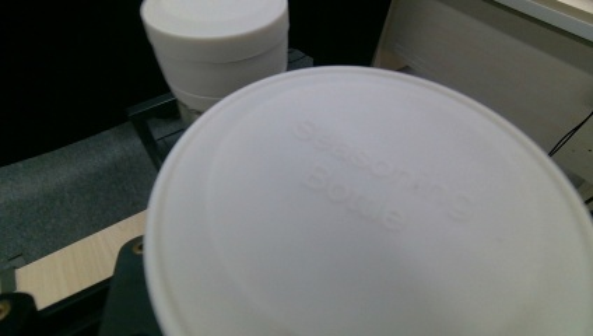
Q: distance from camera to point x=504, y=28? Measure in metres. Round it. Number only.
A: 1.3
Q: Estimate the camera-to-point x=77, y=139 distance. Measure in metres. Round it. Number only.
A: 1.3
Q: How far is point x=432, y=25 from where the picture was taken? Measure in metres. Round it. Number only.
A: 1.5
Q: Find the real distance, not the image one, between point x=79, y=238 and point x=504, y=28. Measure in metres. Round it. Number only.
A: 1.9
